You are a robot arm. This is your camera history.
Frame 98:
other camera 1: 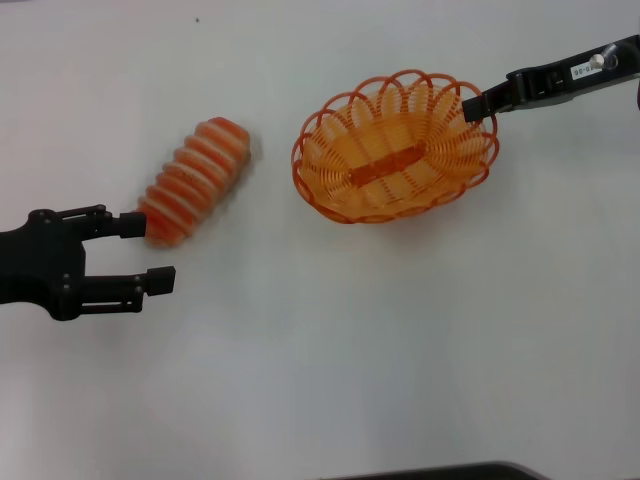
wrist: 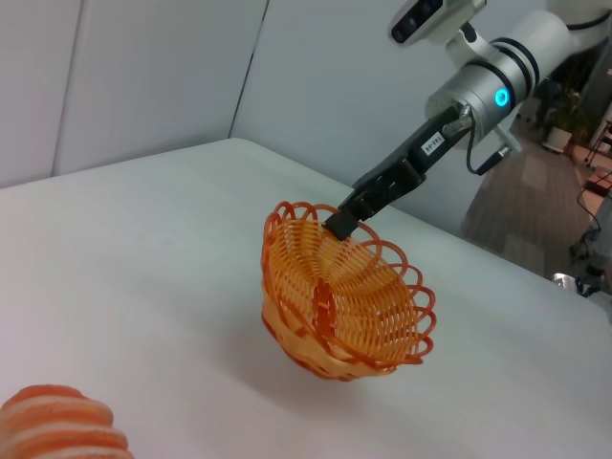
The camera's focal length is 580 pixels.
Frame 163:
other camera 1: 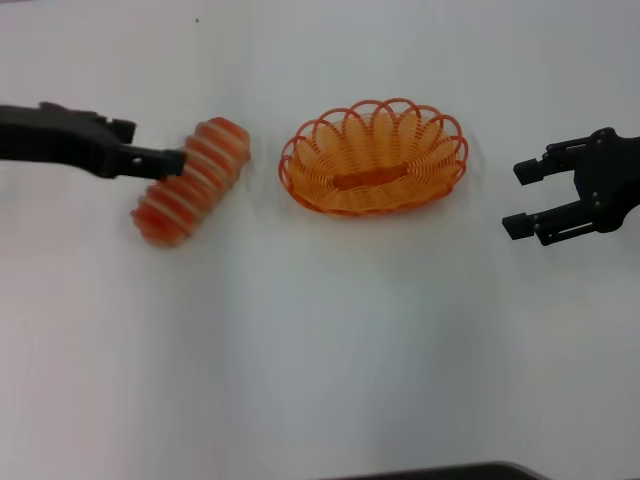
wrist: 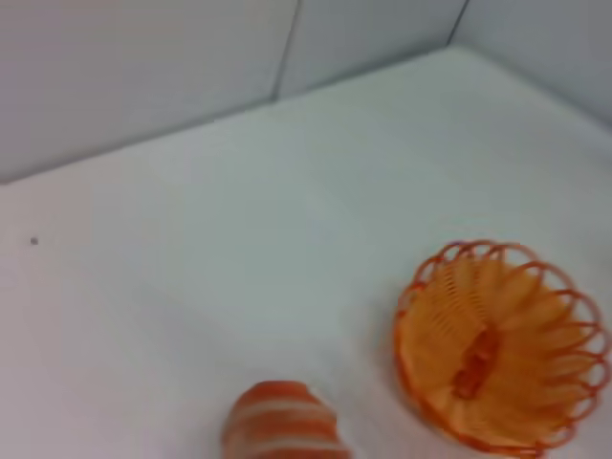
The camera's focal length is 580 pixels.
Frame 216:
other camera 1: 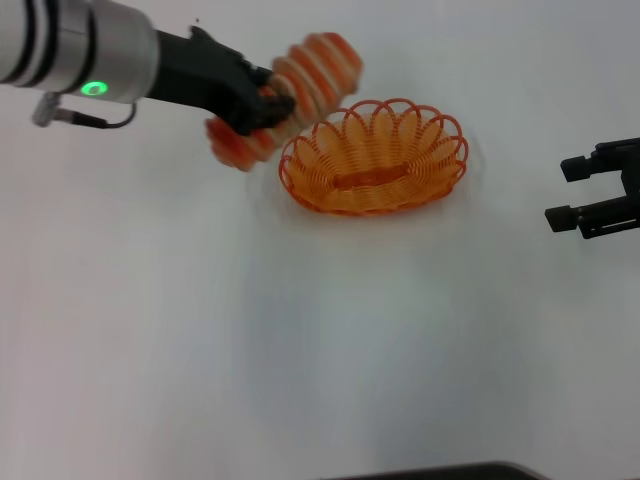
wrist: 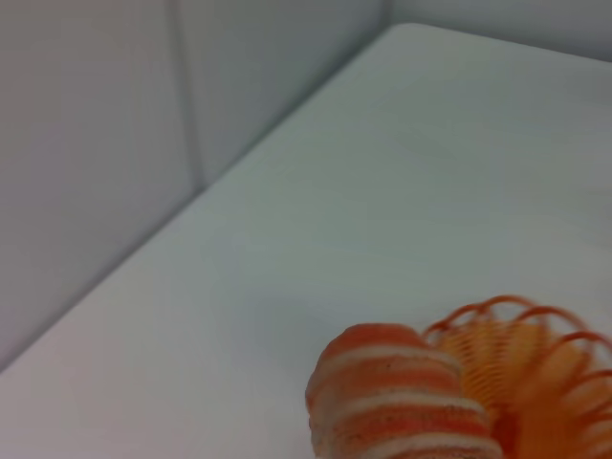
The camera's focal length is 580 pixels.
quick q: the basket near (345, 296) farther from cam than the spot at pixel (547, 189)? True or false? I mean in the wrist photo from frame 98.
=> False
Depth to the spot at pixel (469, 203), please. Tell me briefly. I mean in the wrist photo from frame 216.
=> 18.9 inches.
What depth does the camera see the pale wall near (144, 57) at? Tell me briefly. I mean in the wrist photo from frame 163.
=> Around 16.4 inches.
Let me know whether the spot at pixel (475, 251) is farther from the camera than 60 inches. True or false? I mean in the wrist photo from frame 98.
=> False
